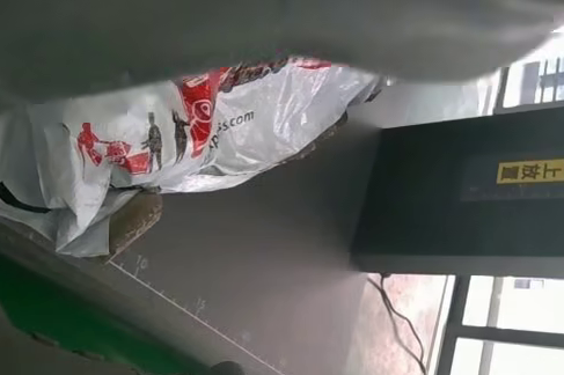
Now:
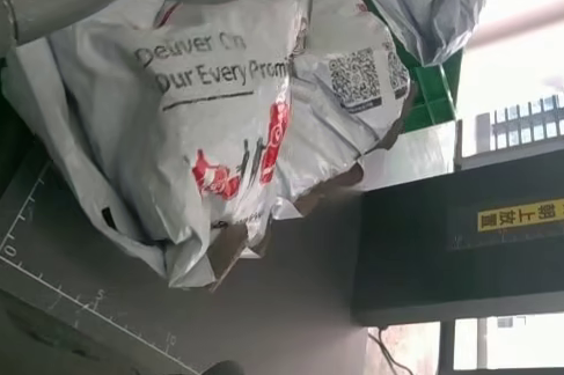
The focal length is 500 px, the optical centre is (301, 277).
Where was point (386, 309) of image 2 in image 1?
[389, 256]
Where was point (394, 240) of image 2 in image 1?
[406, 184]
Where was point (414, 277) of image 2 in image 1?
[421, 225]
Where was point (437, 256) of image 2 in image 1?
[449, 206]
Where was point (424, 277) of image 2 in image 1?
[432, 227]
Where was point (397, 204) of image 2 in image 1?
[415, 146]
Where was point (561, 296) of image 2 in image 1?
out of view
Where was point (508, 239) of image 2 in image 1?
[528, 194]
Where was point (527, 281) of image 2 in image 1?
[540, 243]
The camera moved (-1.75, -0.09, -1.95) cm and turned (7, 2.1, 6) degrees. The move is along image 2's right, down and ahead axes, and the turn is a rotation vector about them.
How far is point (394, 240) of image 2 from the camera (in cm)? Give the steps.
Match in image 1: (406, 184)
Lens distortion: small
With the camera's turn undone = (406, 184) rotated by (-7, -2.1, -6) degrees = (379, 237)
Parallax in x = 379 - 394 = -15 px
Pixels from centre = 379 - 301 = 78 px
Depth = (focal length * move right - pixels from centre * move ahead) / parallax = (500 * (-1.75) - 78 * (-1.95)) / (-15) = (-875 - (-152.1)) / (-15) = -722.9 / (-15) = 48.2 cm
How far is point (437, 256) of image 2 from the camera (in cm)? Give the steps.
Match in image 1: (449, 206)
Lens distortion: small
With the camera's turn undone = (449, 206) rotated by (-7, -2.1, -6) degrees = (423, 254)
Parallax in x = 423 - 437 = -14 px
Pixels from centre = 423 - 301 = 122 px
Depth = (focal length * move right - pixels from centre * move ahead) / parallax = (500 * (-1.75) - 122 * (-1.95)) / (-14) = (-875 - (-237.9)) / (-14) = -637.1 / (-14) = 45.5 cm
